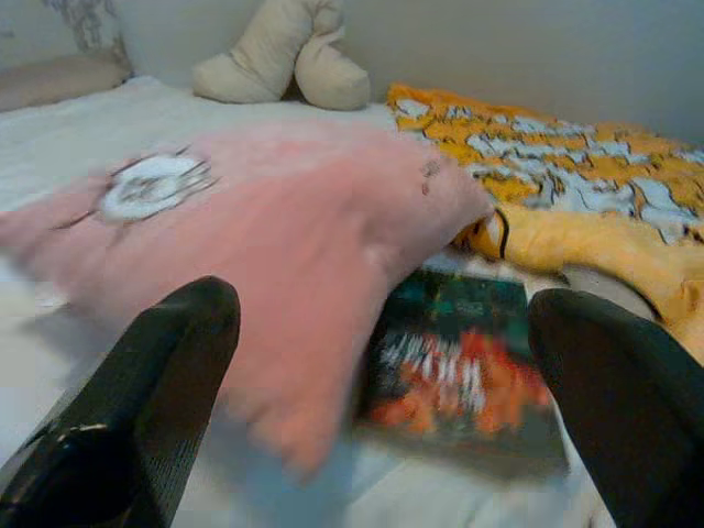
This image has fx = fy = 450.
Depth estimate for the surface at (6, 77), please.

The camera is 86.7 centimeters from the surface at (6, 77).

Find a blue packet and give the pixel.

The camera can't see the blue packet from here.

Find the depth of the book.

Estimated at 30.9 centimeters.

